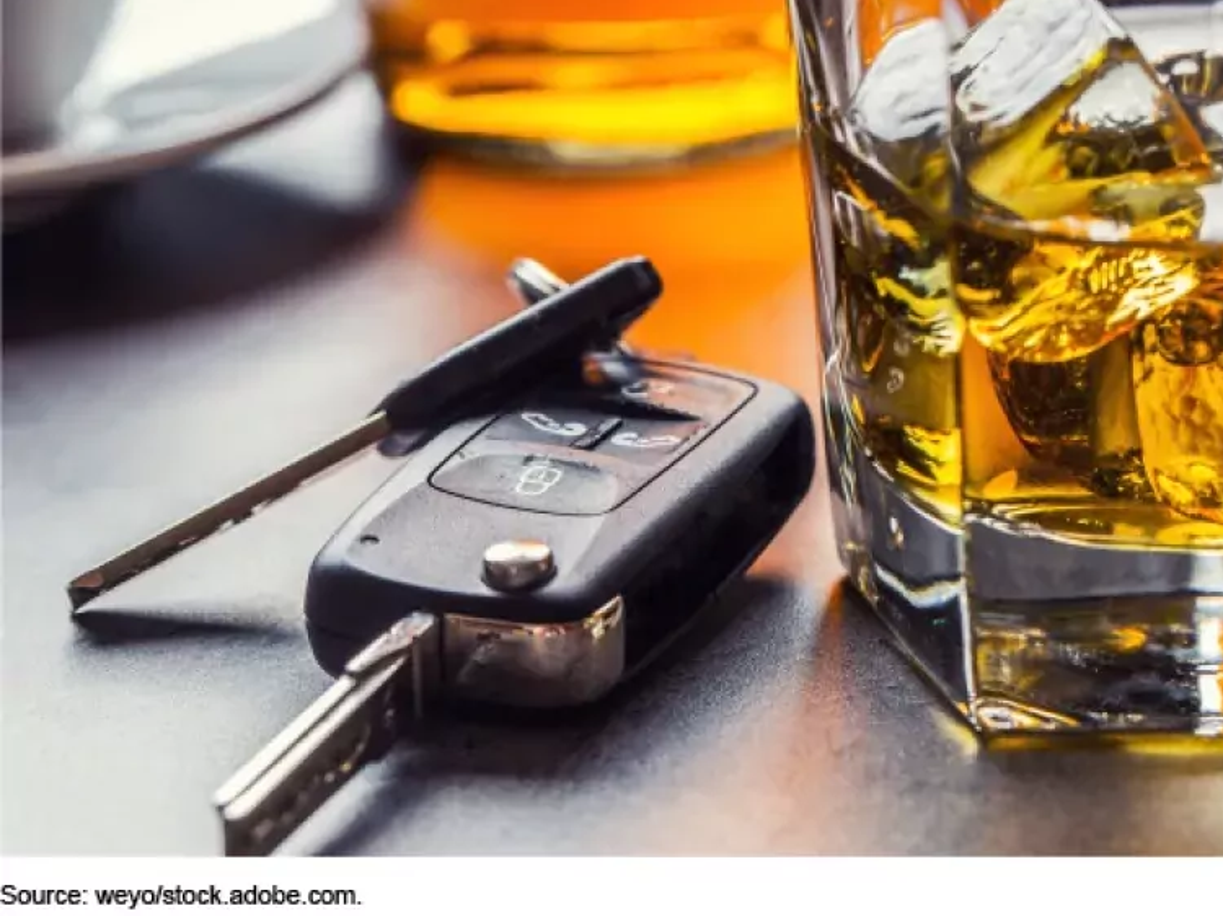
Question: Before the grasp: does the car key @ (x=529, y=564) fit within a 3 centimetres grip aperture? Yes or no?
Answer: no

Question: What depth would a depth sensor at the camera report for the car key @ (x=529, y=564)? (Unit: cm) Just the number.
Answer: 42.1

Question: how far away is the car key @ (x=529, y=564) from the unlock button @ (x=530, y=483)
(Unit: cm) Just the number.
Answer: 2.8

